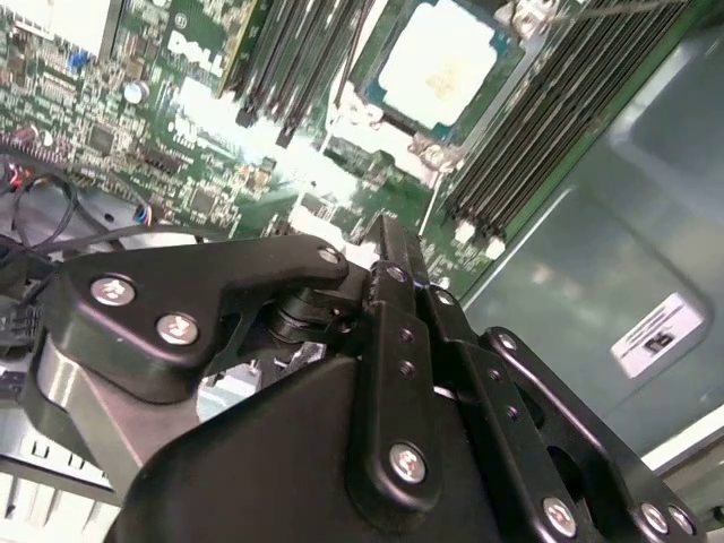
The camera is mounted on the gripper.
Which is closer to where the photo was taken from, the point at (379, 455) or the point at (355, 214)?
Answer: The point at (379, 455)
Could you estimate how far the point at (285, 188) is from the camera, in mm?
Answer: 246 millimeters
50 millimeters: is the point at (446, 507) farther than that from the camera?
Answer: Yes
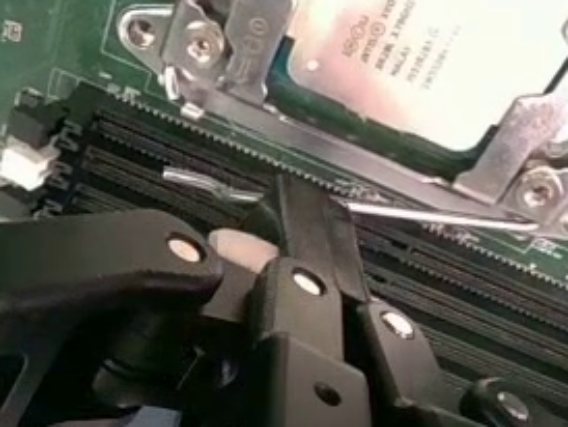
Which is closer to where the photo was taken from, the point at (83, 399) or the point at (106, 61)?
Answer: The point at (83, 399)
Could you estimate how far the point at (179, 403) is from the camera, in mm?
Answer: 111 millimeters
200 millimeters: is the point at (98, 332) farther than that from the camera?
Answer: No
